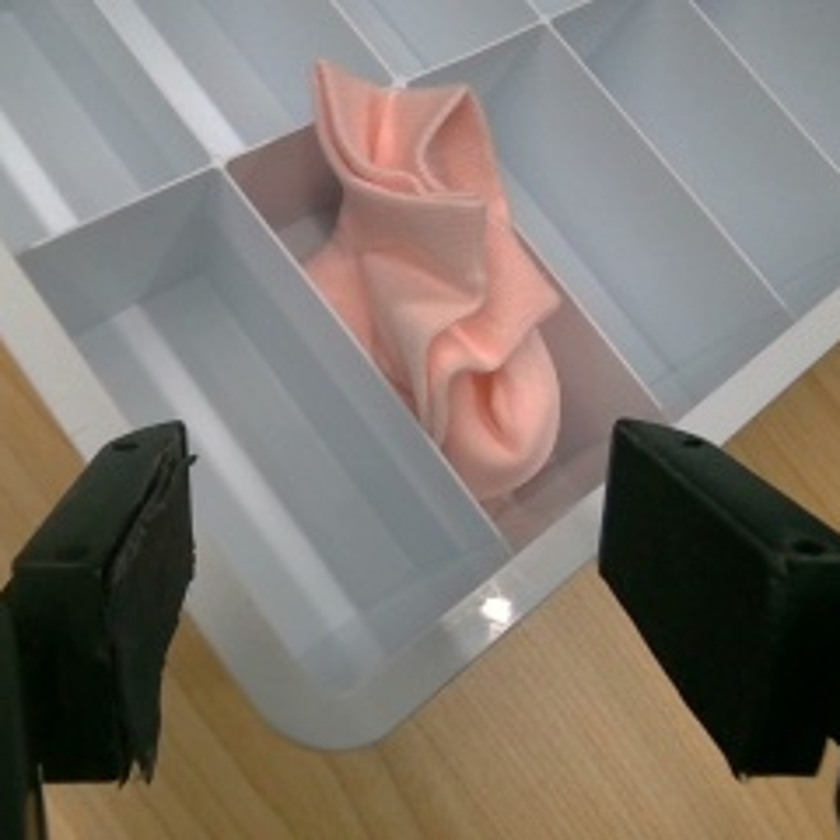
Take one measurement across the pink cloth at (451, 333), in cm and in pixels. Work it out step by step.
True size ≈ 11.0 cm
Opposite edges: (348, 74), (513, 487)
Size in pixels = √((513 - 348)² + (487 - 74)²) = 445 px
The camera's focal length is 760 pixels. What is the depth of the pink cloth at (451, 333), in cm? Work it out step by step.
Depth = focal length × true size / size in pixels = 760 × 11.0 / 445 = 18.8 cm
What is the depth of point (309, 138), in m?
0.202
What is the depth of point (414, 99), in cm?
18.4
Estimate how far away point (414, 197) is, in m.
0.167
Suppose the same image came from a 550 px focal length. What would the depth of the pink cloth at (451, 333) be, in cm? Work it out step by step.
Depth = focal length × true size / size in pixels = 550 × 11.0 / 445 = 13.6 cm
